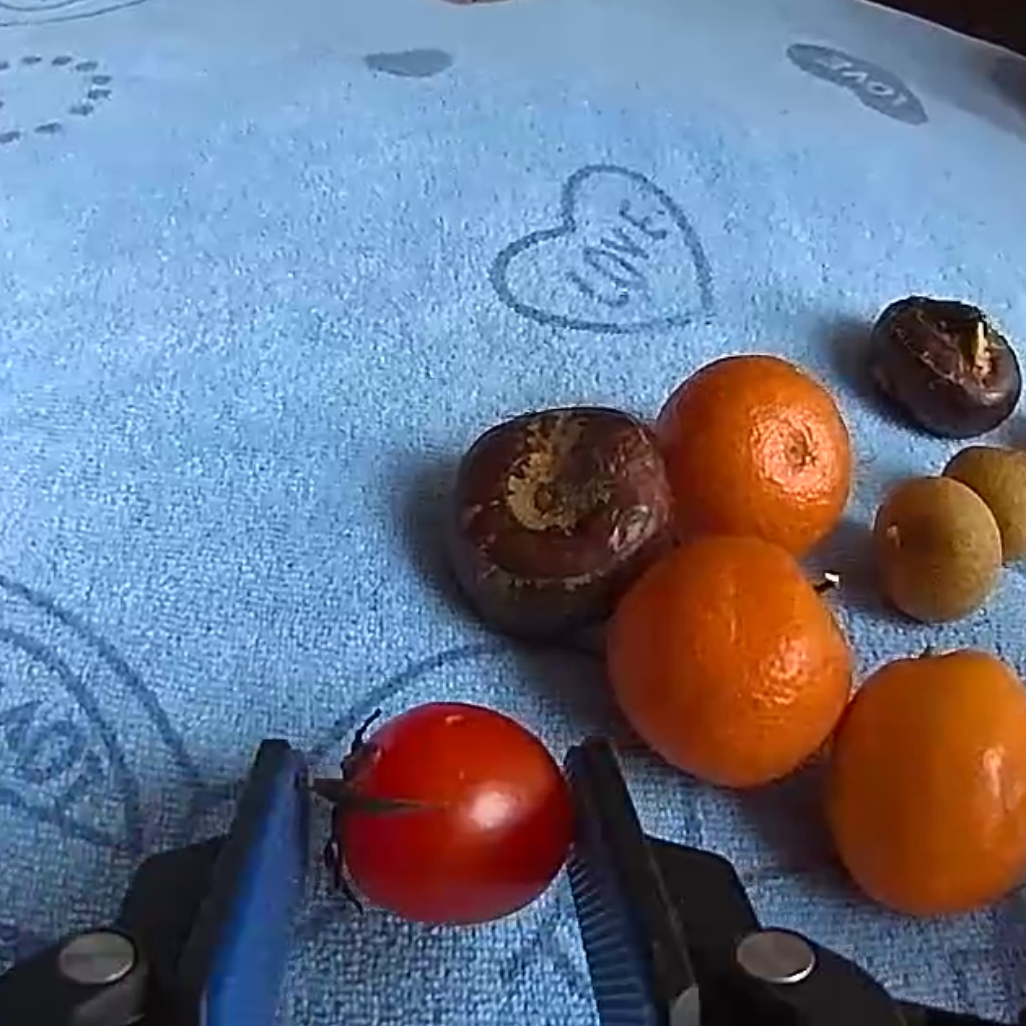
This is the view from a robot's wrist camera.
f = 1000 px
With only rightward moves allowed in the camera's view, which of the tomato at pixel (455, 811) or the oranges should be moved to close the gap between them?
The tomato.
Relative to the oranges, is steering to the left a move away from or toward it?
Away from.
